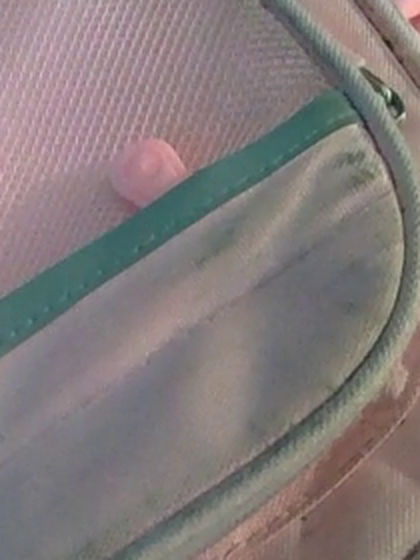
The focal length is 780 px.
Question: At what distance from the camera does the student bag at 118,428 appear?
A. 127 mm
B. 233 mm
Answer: A.

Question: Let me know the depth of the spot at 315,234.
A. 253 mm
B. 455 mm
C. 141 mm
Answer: C.

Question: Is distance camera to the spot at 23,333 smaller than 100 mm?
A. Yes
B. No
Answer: B.

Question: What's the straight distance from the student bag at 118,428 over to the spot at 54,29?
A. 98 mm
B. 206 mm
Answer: A.

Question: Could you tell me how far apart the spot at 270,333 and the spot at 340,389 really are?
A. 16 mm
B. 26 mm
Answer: A.

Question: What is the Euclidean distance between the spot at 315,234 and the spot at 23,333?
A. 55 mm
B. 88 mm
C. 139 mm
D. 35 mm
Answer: A.

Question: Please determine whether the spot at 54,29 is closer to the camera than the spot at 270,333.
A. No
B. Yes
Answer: A.

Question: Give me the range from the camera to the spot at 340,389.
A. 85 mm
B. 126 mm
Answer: B.

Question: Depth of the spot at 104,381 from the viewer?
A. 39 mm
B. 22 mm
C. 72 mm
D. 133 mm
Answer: D.

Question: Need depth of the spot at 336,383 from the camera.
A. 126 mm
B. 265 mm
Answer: A.

